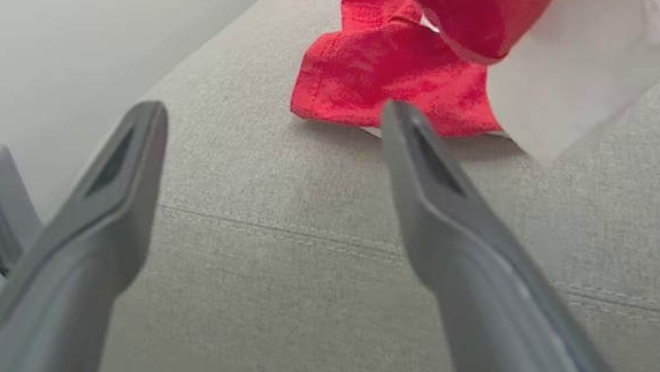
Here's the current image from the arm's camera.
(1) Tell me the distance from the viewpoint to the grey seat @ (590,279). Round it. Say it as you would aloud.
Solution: Thirty centimetres
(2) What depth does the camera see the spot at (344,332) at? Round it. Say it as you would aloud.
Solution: Thirty-four centimetres
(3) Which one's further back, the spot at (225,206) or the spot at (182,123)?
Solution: The spot at (182,123)
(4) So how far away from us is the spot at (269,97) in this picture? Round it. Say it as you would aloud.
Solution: Forty-three centimetres
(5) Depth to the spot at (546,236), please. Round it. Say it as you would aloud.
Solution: Thirty-two centimetres
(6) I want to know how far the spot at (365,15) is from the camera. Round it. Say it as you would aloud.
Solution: Forty centimetres
